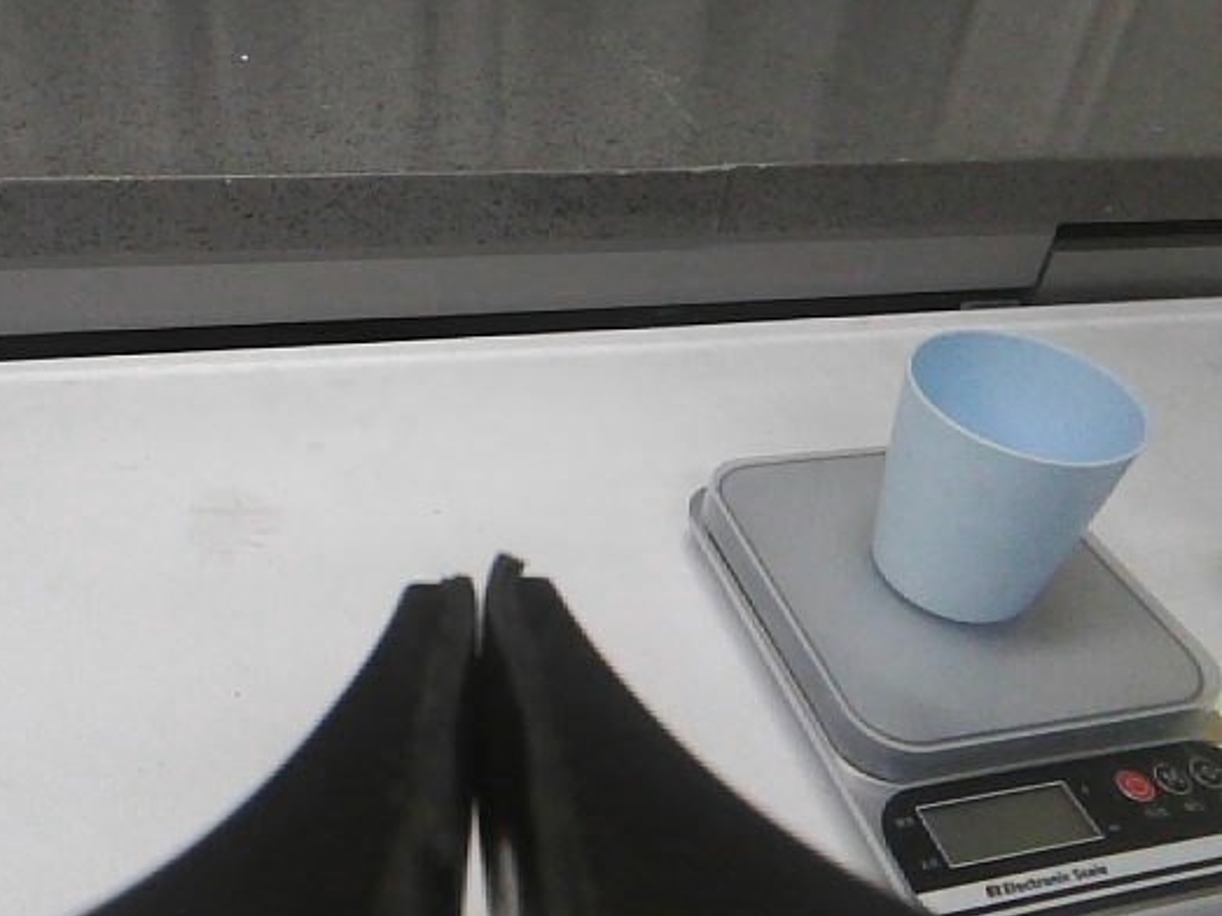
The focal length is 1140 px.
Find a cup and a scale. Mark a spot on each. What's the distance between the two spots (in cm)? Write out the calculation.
Cup: pixel (1052, 424), depth ~ 40.2 cm
Scale: pixel (1026, 762), depth ~ 38.0 cm
Offset in the image plane ~ 11.2 cm
Depth offset = 40.2 - 38.0 = 2.2 cm
Total distance = sqrt(offset in the image plane**2 + depth offset**2) = sqrt(11.2**2 + 2.2**2) = 11.4 cm
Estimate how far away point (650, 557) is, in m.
0.48
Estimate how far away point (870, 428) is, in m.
0.56
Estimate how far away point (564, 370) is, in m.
0.59
